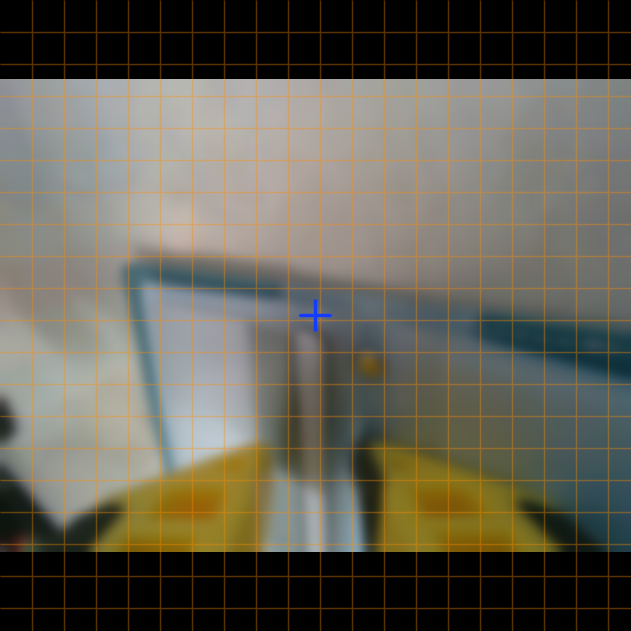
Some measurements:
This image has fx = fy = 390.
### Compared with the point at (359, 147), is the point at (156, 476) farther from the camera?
yep

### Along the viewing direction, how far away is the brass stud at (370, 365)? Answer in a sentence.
The camera is 7.8 cm from the brass stud at (370, 365).

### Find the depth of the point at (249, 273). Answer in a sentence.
I'd estimate 9.7 cm.

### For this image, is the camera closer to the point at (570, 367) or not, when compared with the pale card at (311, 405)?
yep

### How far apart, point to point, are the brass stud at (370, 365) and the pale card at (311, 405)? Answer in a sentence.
I'd say 1.9 cm.

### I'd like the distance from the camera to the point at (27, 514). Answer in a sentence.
That's 28.4 cm.

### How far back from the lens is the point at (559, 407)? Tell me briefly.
Maybe 6.2 cm.

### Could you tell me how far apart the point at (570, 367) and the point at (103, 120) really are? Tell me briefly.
Around 12.8 cm.

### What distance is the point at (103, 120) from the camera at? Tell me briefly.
10.9 cm, roughly.

